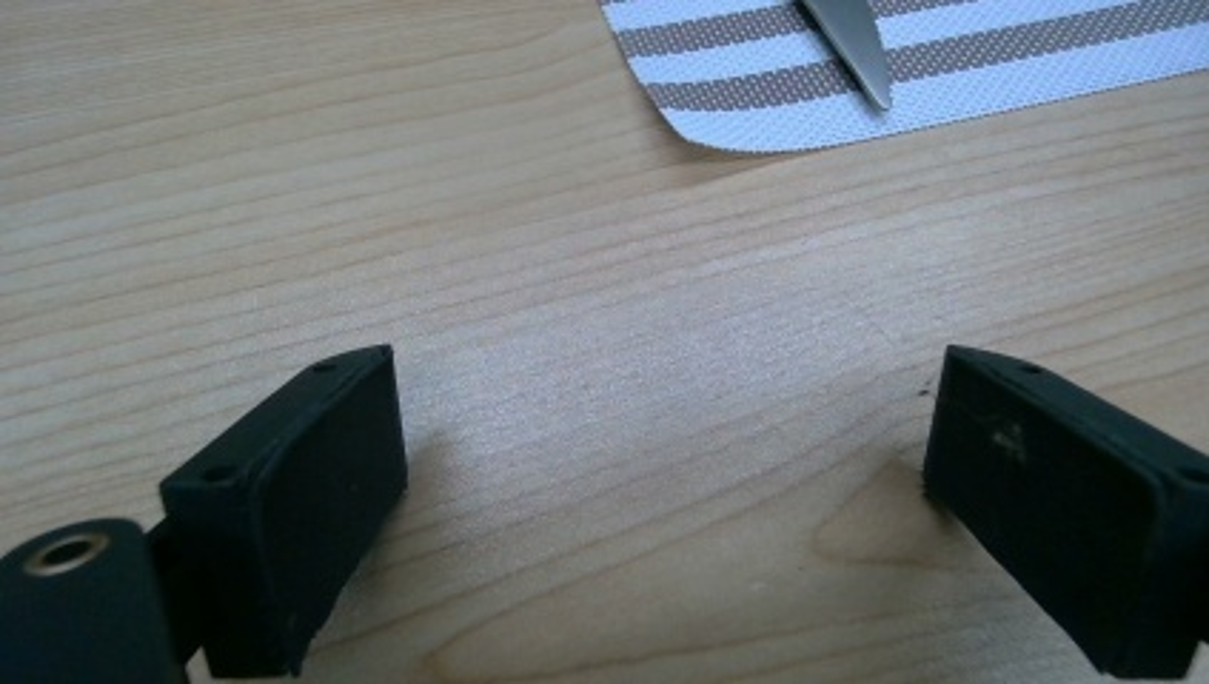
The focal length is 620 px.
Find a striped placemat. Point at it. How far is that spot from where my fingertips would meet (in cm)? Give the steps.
Where the fingertips would meet: at (658, 383), depth ~ 11.4 cm
Striped placemat: at (745, 81), depth ~ 14.4 cm
Ahead = object depth - fingertip depth = 14.4 - 11.4 = 3.0 cm
Right of the fingertips ~ 2.3 cm
Down from the fingertips ~ -6.9 cm
Straight-line distance = sqrt(ahead**2 + right**2 + down**2) = sqrt(3.0**2 + 2.3**2 + (-6.9)**2) = 7.9 cm
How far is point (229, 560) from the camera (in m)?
0.06
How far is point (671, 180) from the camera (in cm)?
13.1
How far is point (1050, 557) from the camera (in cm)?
6.9
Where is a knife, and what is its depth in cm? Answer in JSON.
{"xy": [868, 52], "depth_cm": 14.3}
